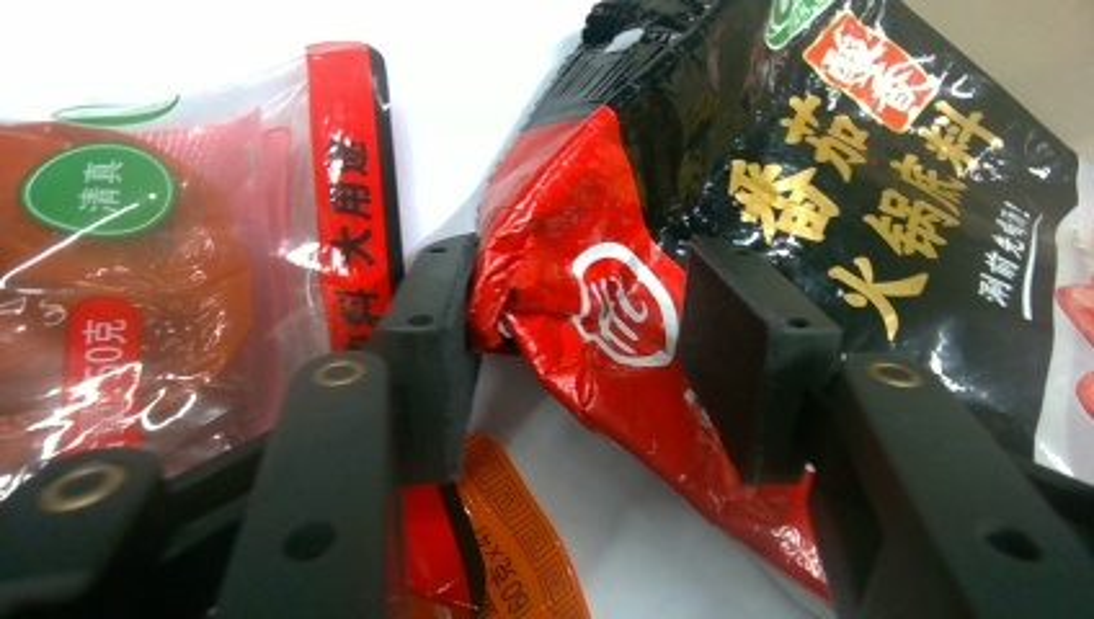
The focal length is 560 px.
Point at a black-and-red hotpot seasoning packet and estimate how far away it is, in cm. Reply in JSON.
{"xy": [788, 127], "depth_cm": 13.0}
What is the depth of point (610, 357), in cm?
9.3
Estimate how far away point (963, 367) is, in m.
0.11
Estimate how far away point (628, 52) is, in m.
0.11
